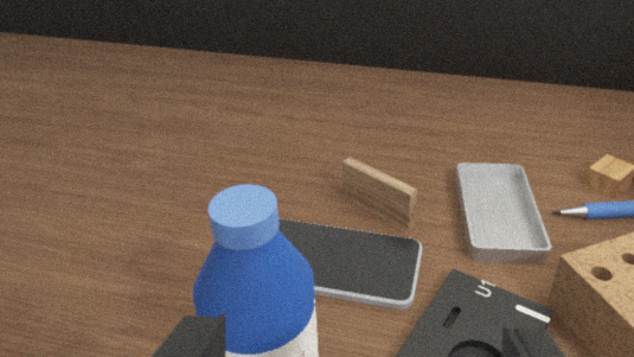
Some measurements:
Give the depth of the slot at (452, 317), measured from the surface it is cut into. Approximately 0.5 centimeters.
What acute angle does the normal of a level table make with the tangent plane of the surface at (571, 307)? Approximately 0°.
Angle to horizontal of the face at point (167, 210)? Approximately 0°.
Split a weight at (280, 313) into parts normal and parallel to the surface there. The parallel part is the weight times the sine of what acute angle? Approximately 63°.
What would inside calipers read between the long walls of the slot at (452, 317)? Approximately 0.6 centimeters.
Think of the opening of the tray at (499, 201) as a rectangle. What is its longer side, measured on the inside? Approximately 11.4 centimeters.
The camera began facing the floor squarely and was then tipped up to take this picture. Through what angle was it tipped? Approximately 54°.
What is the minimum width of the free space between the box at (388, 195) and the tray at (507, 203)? Approximately 4.2 centimeters.
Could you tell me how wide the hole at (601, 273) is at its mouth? Approximately 1.3 centimeters.
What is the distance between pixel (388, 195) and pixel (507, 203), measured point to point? Approximately 11.5 centimeters.
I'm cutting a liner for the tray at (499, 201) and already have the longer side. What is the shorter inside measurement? Approximately 5.7 centimeters.
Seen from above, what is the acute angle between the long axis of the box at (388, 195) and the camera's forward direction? Approximately 44°.
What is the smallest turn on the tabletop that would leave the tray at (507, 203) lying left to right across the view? Approximately 84°.
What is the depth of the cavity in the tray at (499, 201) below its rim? Approximately 1.3 centimeters.
